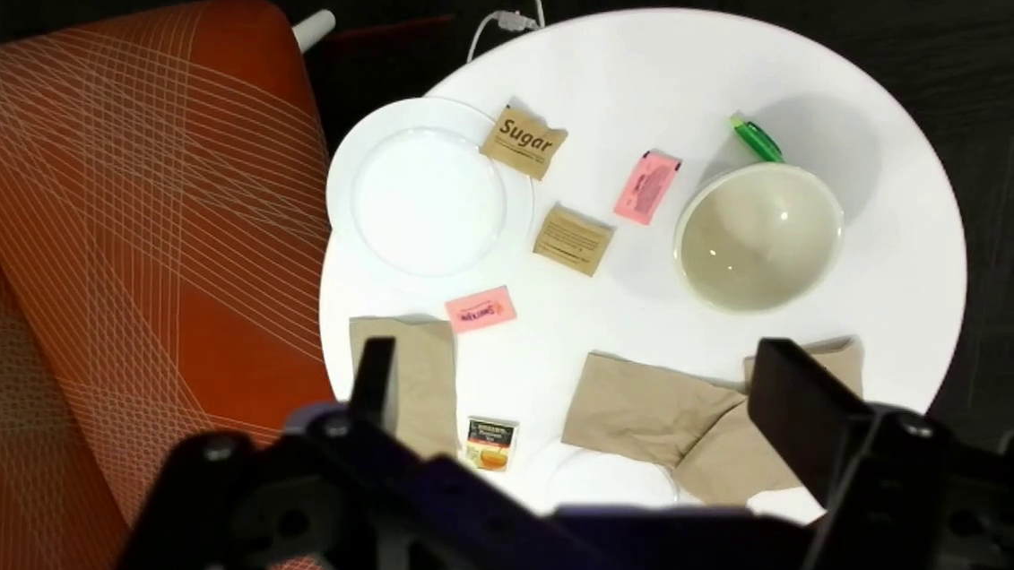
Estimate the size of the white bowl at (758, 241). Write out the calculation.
Physical span ≈ 12.1 cm
Edge pixels: (728, 174), (791, 300)
Apparent span = √((791 − 728)² + (300 − 174)²) = 141 px
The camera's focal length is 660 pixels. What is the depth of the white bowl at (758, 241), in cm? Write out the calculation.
Depth = focal length × physical span / apparent span = 660 × 12.1 / 141 = 56.6 cm
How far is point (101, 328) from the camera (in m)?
0.952
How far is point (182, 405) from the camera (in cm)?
99.4
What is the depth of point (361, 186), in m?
0.575
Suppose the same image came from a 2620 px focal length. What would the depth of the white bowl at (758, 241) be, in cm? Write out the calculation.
Depth = focal length × physical span / apparent span = 2620 × 12.1 / 141 = 224.8 cm
